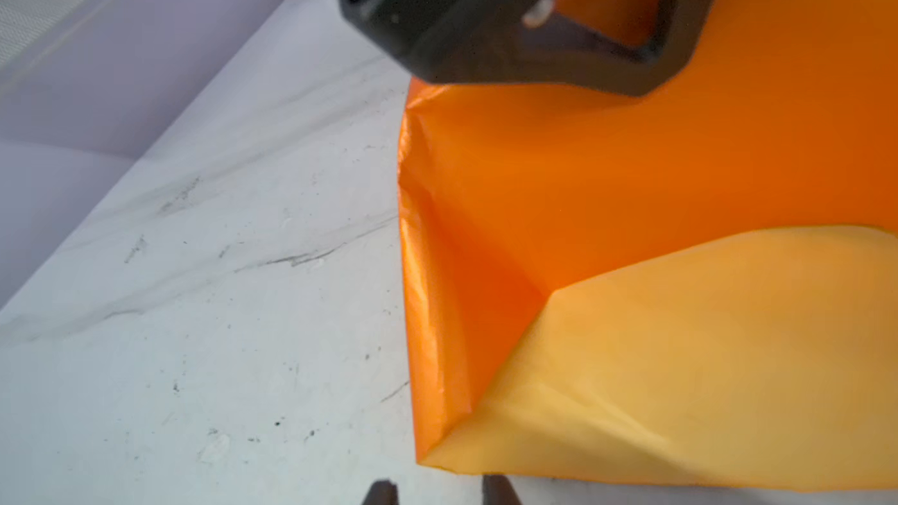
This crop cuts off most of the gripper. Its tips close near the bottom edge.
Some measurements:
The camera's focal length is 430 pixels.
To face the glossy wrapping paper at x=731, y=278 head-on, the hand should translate 9 cm right and 2 cm up.
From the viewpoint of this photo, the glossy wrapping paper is 14 cm away.
